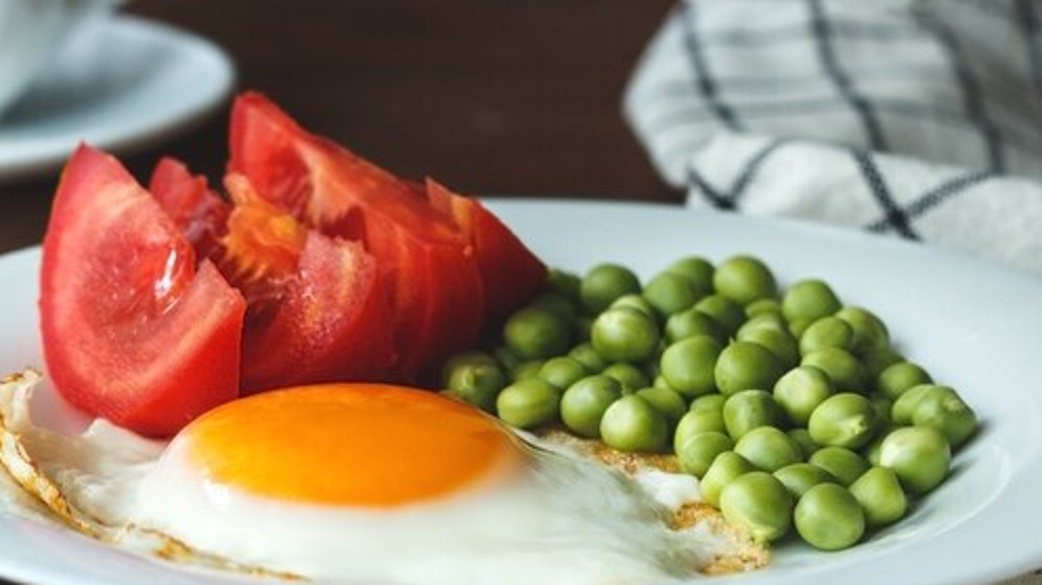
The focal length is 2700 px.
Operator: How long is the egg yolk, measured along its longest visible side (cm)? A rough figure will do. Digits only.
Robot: 4
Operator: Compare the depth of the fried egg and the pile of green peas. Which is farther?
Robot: pile of green peas
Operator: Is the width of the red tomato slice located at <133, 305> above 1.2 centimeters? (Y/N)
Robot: Y.
